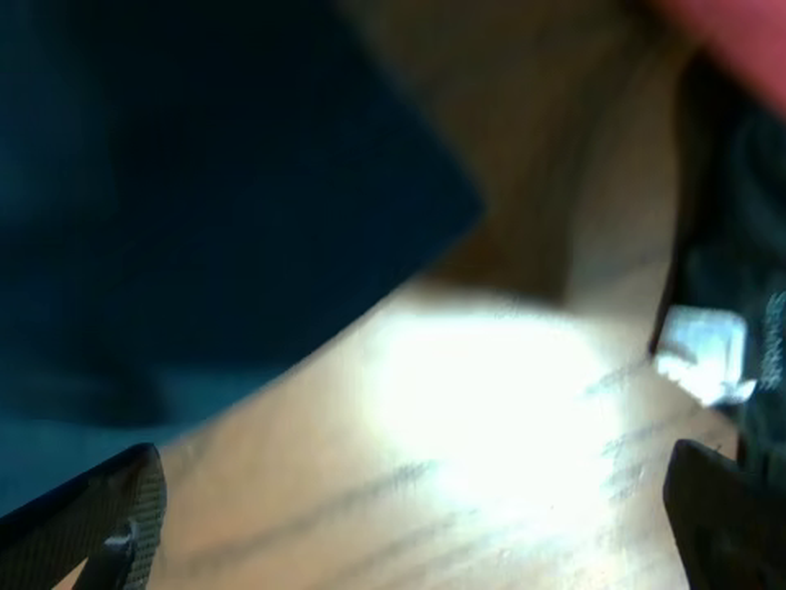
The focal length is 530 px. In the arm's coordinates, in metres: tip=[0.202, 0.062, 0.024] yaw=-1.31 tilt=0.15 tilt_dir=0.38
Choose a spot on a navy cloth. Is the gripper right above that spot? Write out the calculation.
Navy cloth: pixel (177, 186)
Where the gripper would land: (414, 389)
Error right in the picture ~ -0.054 m
Error up in the picture ~ 0.050 m
Picture right, in the arm's axes = (cos(yaw), sin(yaw)) = (cos(-1.31), sin(-1.31)) = (0.258, -0.966)
Picture up, in the arm's axes = (-sin(yaw), cos(yaw)) = (0.966, 0.258)
Move = error right * picture right + error up * picture up = -0.054 * (0.258, -0.966) + 0.050 * (0.966, 0.258) = (0.034, 0.065) m
New position = tip + move = (0.202, 0.062) + (0.034, 0.065) = (0.236, 0.127) m
Length of the move = sqrt(0.034**2 + 0.065**2) = 0.073 m
Lined up (within 0.02 m)? 0.073 >= 0.02, so no
